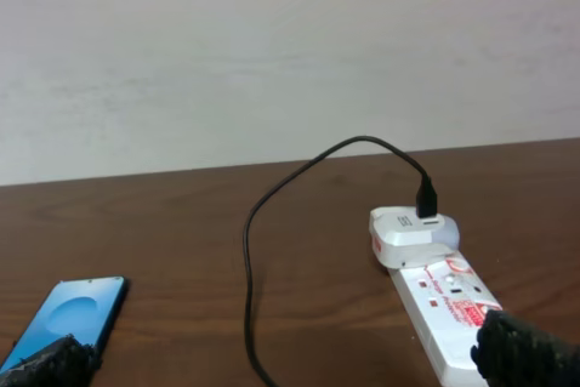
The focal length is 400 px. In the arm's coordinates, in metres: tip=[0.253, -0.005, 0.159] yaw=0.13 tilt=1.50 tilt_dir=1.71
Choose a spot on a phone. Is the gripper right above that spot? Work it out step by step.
Phone: at (81, 305)
Spot straight below the gripper: below the picture
Offset right in the picture ≈ -0.176 m
Offset up in the picture ≈ 0.202 m
Picture right, in the arm's axes = (cos(yaw), sin(yaw)) = (cos(0.13), sin(0.13)) = (0.992, 0.130)
Picture up, in the arm's axes = (-sin(yaw), cos(yaw)) = (-0.130, 0.992)
Move = offset right · picture right + offset up · picture up = -0.176 · (0.992, 0.130) + 0.202 · (-0.130, 0.992) = (-0.201, 0.178) m
Target = tip + move = (0.253, -0.005) + (-0.201, 0.178) = (0.052, 0.173) m
Distance to move = √((-0.201)² + 0.178²) = 0.268 m
Lined up (within 0.02 m)? 0.268 ≥ 0.02, so no
